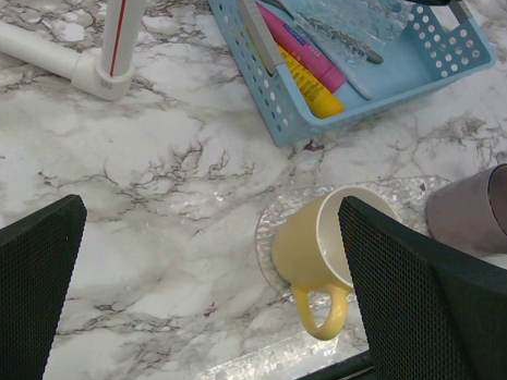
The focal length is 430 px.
Which piece, left or right, would the purple mug located at (470,222) land in if the picture were sliced top to bottom at a point between the purple mug located at (470,222) and the pink soft tube located at (290,40)?
right
Tracing a straight line with your finger from the purple mug located at (470,222) toward the yellow soft tube located at (320,98), do you move right or left?
left
